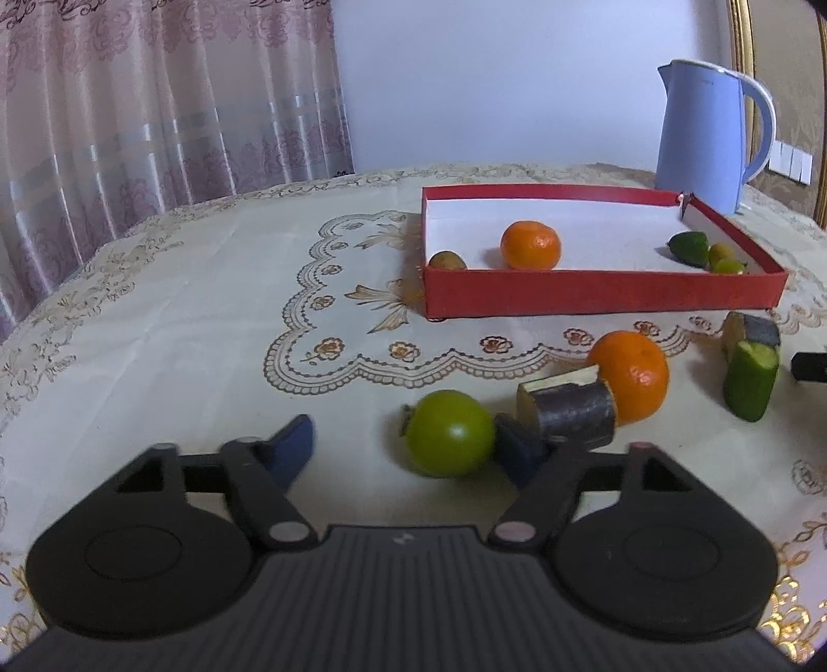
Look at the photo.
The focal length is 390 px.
Prompt: Compared to the blue kettle, does the green fruit located at (x=449, y=432) lie to the left or the right in this wrist-camera image? Format: JSON
Response: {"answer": "left"}

Prompt: Relative to the red tray located at (x=627, y=227), is the green fruit located at (x=449, y=432) on the left or the right in the image? Format: JSON
Response: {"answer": "left"}

Prompt: Is the green fruit located at (x=449, y=432) too wide for the jaws at an opening of 2 cm? Format: JSON
Response: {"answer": true}

Prompt: When the red tray located at (x=627, y=227) is the comparison point, does the green fruit located at (x=449, y=432) sit closer to the camera or farther from it? Format: JSON
Response: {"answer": "closer"}

Prompt: Looking from the green fruit located at (x=449, y=432) in the image, is the blue kettle up or down? Format: JSON
Response: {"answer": "up"}

Prompt: camera-relative depth of the green fruit located at (x=449, y=432) versus the blue kettle: farther or closer? Format: JSON
Response: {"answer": "closer"}

Prompt: With respect to the image's vertical axis, is the red tray located at (x=627, y=227) displaced down or up from the green fruit located at (x=449, y=432)? Format: JSON
Response: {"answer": "up"}

